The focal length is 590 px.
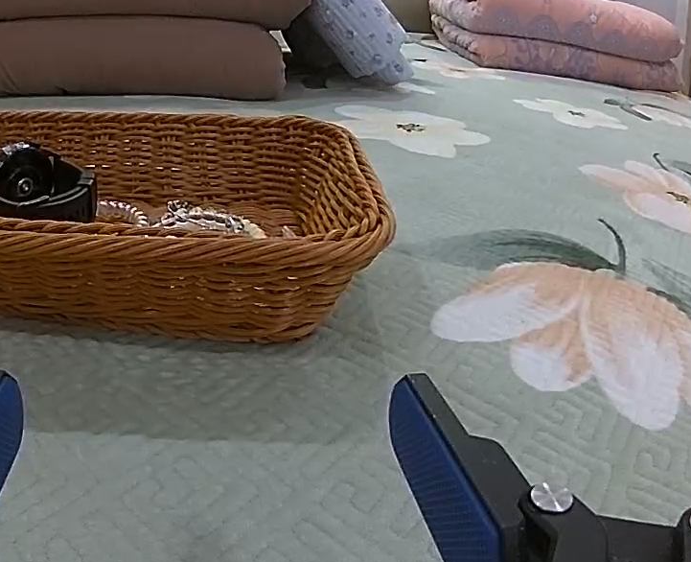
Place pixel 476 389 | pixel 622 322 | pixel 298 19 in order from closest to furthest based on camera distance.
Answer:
pixel 476 389, pixel 622 322, pixel 298 19

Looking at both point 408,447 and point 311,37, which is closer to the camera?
point 408,447

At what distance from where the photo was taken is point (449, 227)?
1.315 feet

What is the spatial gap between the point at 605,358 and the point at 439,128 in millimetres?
424

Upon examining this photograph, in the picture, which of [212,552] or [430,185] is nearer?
[212,552]

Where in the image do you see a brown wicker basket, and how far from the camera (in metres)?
(98, 276), 0.229 metres

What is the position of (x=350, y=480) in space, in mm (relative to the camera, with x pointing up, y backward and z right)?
(-70, -201, 4)

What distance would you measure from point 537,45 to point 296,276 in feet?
4.101

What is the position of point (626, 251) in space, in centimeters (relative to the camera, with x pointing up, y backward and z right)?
(1.6, -40.0, 21.0)

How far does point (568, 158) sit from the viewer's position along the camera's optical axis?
23.94 inches

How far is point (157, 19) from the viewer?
0.677 metres

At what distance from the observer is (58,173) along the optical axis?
0.298 m

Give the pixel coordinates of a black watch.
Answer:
[35,185]

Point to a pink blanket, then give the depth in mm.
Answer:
(558, 27), 1224 mm

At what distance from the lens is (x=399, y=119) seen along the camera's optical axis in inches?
26.97

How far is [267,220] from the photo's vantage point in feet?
1.181

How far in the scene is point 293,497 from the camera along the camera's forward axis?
190mm

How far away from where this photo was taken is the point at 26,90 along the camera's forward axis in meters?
0.660

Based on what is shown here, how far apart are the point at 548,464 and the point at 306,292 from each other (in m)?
0.122

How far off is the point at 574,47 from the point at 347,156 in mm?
1197
